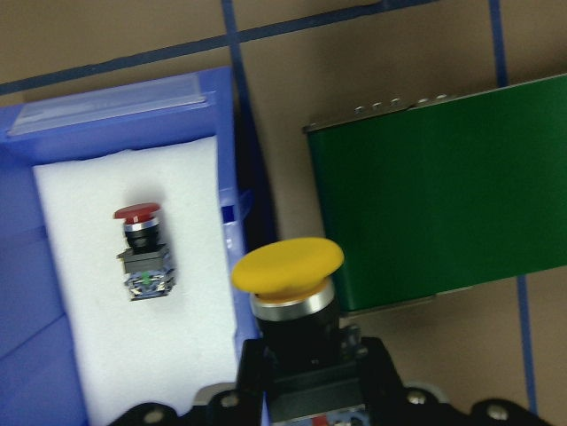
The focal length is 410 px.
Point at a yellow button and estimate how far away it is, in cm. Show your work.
Pixel: (288, 270)
Edges: (232, 278), (342, 262)
Span in the image = √((342 - 232)² + (278 - 262)²) = 111 px
True span ≈ 4.3 cm
Distance from the camera = focal length × true span / span in the image = 410 × 4.3 / 111 = 15.9 cm
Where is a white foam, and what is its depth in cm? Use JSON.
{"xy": [154, 350], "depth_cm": 39.3}
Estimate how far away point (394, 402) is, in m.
0.113
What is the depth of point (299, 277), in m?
0.148
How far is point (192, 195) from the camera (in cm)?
37.4
